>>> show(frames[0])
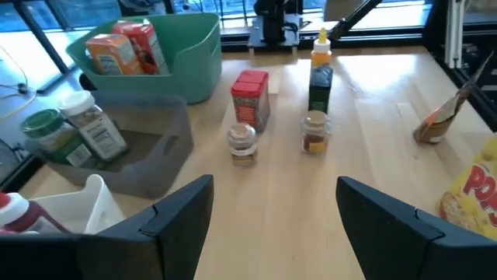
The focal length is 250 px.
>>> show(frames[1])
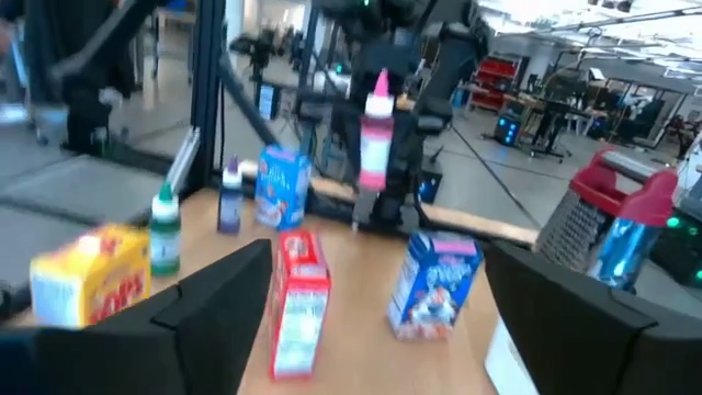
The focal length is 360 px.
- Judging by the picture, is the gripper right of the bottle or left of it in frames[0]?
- right
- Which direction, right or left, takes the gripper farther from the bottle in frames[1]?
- right
